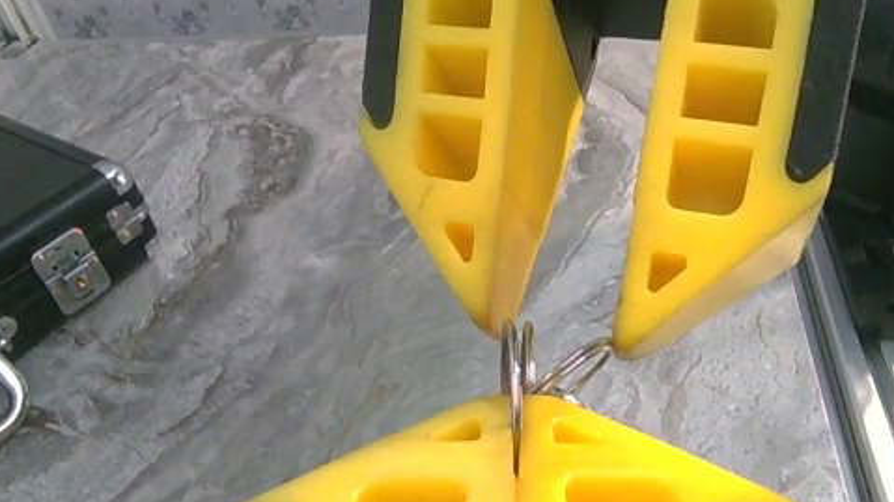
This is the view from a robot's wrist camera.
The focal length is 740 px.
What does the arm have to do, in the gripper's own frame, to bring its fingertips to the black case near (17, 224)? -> 23.6 cm left / 10.3 cm down / 22.9 cm forward
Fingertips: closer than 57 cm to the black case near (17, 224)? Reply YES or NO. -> YES
